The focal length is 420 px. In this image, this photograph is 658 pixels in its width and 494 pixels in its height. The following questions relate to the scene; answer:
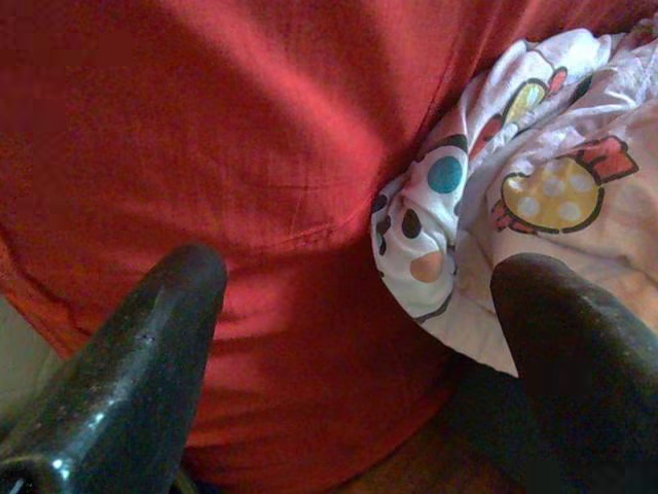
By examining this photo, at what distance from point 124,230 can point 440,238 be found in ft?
0.495

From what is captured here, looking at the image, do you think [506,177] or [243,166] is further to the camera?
[506,177]

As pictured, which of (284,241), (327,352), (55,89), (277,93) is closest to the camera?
(55,89)

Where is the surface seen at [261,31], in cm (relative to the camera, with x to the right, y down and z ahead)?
(-1.7, -5.6, 10.9)

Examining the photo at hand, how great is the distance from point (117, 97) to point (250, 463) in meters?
0.295

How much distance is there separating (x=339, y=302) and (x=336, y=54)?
0.157m

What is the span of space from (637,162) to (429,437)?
0.345 meters

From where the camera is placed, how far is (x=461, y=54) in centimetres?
20.2

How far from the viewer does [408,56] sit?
0.532 feet

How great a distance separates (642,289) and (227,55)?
207mm

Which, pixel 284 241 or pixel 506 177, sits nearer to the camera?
pixel 284 241

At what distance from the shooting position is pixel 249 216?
0.162 metres

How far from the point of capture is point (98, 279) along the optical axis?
0.150 m

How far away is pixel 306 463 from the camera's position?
351 millimetres

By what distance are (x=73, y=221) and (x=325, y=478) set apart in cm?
34.0

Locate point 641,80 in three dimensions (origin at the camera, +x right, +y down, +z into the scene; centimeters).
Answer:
(18.2, -9.4, 23.7)

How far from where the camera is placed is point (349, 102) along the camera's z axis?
0.153 meters

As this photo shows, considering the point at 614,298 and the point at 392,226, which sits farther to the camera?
the point at 392,226

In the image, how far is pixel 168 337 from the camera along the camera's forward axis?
6.7 cm

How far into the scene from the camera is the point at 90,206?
0.414 ft

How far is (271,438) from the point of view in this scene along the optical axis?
12.14 inches

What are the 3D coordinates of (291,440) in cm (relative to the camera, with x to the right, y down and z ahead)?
(-2.8, 15.5, 32.2)

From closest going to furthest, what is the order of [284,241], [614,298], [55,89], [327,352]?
1. [614,298]
2. [55,89]
3. [284,241]
4. [327,352]
